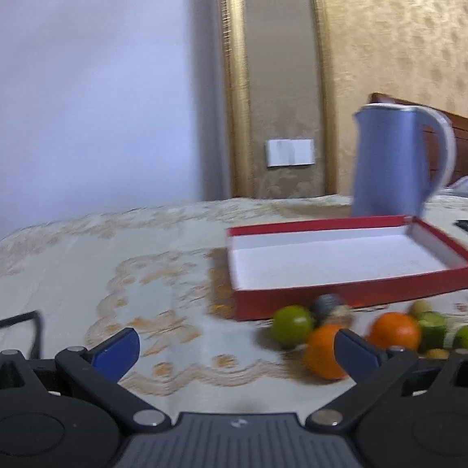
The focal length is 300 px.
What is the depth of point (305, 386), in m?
0.210
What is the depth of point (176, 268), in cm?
41.3
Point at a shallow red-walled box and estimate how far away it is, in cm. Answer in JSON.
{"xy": [370, 261], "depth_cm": 39.4}
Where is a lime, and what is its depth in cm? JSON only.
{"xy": [293, 325], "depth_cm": 24.6}
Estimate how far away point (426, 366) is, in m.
0.082
